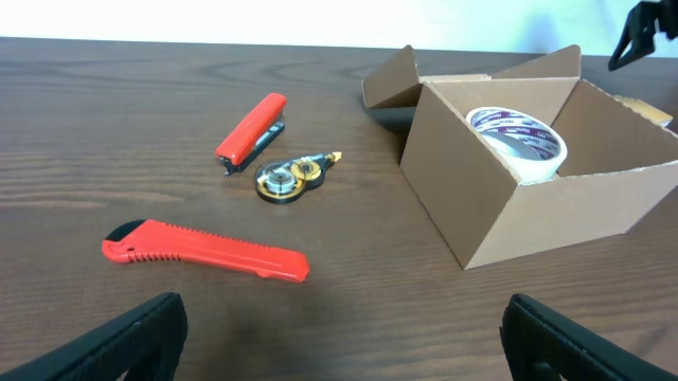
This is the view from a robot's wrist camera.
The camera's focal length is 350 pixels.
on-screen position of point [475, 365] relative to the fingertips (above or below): below
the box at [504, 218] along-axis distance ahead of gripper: 137 mm
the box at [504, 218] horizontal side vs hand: right
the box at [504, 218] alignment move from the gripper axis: right: 115 mm and down: 51 mm
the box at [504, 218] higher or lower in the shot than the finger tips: higher
